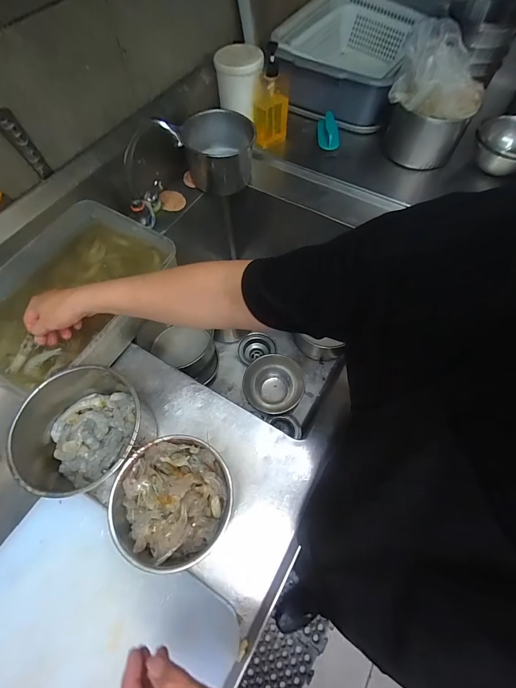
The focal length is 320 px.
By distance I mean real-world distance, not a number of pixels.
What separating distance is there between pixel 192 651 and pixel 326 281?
0.498m

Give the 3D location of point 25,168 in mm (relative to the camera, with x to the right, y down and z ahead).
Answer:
(-418, -315, 568)

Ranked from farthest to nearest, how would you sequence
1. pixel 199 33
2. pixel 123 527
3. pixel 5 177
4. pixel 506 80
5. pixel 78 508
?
pixel 506 80
pixel 199 33
pixel 5 177
pixel 78 508
pixel 123 527

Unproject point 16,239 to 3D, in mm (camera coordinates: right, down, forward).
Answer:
(-442, -191, 580)

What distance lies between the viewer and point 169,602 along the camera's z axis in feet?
1.398

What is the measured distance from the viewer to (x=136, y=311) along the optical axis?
45.0cm

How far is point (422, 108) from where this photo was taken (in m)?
0.702

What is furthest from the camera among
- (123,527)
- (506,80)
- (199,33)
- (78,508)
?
(506,80)

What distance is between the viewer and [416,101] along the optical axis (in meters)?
0.698

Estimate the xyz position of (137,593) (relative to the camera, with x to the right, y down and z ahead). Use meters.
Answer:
(-0.161, 0.334, 0.423)

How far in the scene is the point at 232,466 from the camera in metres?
0.522

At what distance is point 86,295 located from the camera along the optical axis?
1.440 feet

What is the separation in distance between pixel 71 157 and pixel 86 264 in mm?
215

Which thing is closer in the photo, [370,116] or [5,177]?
[5,177]

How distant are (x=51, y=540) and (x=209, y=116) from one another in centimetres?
90.9

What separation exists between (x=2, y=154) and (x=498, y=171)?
105.6cm

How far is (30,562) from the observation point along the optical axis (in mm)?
437

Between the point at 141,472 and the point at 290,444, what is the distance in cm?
23.6

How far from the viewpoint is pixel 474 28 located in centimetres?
78.4

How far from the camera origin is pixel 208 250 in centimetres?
110.7

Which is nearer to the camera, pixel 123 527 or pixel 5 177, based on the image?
pixel 123 527

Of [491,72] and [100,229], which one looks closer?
[100,229]

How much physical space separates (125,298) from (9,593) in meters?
0.422
